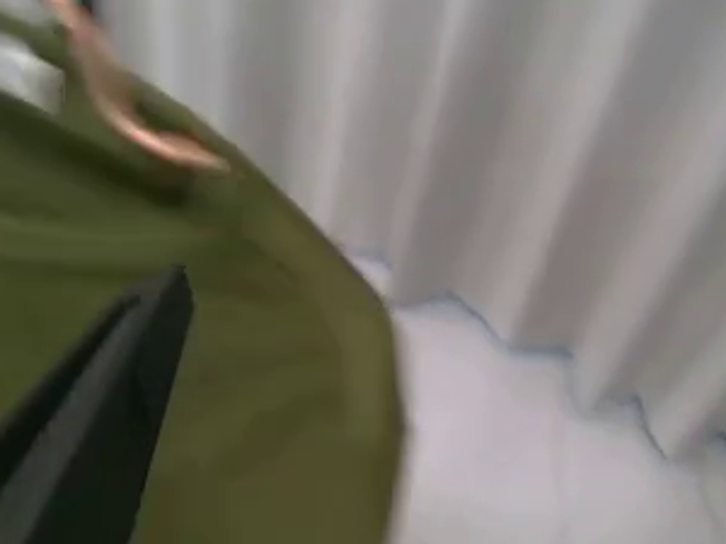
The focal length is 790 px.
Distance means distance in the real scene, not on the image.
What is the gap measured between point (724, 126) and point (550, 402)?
23.47 inches

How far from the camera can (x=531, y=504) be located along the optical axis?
1240 millimetres

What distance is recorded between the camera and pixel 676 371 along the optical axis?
49.49 inches

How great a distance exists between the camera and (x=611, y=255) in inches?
48.81

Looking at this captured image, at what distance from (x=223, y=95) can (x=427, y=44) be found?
42.2cm

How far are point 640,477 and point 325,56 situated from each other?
906 mm

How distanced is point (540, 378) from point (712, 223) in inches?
18.70

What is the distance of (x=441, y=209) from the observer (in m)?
1.365

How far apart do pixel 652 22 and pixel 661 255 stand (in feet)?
1.108

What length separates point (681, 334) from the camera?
3.972 feet

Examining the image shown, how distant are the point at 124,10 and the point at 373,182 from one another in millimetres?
601

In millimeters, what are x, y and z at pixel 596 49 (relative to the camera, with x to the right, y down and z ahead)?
(321, -304, 1061)

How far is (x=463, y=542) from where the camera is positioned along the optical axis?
3.881 ft

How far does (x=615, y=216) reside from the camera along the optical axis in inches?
46.96

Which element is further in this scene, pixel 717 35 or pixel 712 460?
pixel 712 460

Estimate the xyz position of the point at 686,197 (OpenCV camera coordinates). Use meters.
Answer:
(0.456, -0.106, 1.074)

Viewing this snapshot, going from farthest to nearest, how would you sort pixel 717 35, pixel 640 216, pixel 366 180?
1. pixel 366 180
2. pixel 640 216
3. pixel 717 35

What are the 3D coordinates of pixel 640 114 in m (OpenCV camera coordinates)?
(0.388, -0.219, 1.073)

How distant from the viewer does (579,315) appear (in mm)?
1351

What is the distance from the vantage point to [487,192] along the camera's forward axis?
132.7 cm

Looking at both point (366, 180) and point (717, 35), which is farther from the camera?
point (366, 180)

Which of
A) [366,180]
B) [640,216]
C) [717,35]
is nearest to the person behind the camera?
[717,35]
